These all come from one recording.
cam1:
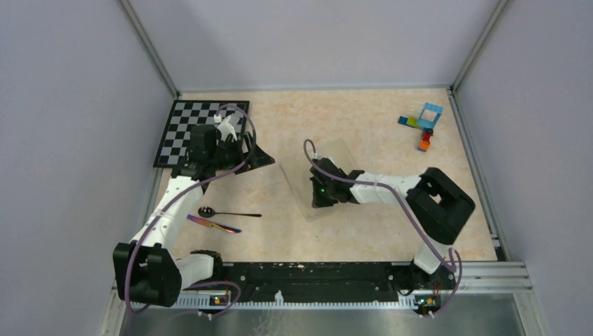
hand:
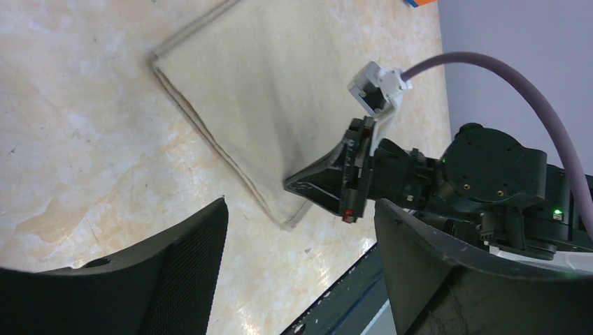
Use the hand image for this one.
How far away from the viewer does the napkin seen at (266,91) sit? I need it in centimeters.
35.6 centimeters

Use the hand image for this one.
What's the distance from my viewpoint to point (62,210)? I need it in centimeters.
22.7 centimeters

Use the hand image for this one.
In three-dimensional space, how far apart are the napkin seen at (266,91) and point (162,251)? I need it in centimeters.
29.6 centimeters

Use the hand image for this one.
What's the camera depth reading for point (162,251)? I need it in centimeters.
8.2 centimeters

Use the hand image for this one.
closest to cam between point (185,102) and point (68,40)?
Point (68,40)

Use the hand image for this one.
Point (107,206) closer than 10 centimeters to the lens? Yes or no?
No

